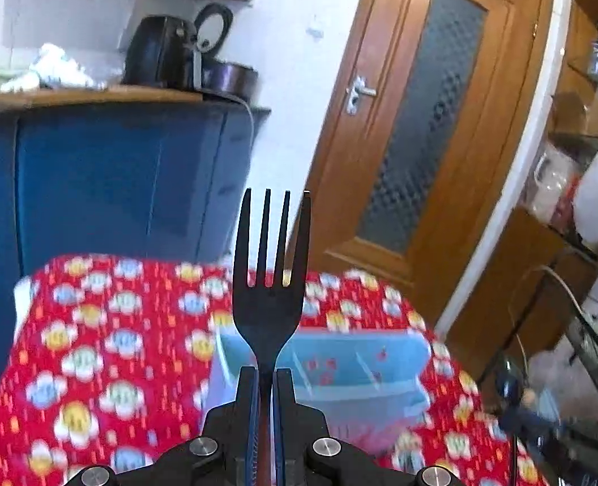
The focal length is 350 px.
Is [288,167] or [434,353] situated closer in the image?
[434,353]

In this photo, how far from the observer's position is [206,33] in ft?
4.39

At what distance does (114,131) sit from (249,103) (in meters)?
0.91

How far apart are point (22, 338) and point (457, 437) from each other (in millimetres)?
488

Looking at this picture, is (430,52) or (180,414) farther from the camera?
(430,52)

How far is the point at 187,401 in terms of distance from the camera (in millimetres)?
283

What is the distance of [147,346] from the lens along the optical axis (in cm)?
32.8

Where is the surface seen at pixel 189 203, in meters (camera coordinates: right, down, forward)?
(-0.387, -0.146, 1.203)

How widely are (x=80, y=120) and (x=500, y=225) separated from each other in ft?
5.19

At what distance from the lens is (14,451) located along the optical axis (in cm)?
16.7

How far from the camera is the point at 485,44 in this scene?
1221 mm

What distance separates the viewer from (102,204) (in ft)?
2.44

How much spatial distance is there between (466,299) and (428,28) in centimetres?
124.8

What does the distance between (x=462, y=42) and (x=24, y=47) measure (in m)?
1.66

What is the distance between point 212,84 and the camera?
1.33 m

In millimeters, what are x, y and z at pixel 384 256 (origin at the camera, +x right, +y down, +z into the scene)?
(408, 60, 1641)

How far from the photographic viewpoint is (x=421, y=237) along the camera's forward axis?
157.9 cm

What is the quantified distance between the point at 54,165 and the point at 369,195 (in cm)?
129.7

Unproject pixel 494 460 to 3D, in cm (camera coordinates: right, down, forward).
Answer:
(23.6, 24.0, 30.1)

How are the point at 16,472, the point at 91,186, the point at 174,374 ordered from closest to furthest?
the point at 16,472 → the point at 174,374 → the point at 91,186

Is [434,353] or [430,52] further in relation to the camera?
[430,52]

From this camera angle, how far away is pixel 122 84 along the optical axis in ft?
3.45

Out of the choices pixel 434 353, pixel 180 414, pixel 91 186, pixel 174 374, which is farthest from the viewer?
pixel 91 186
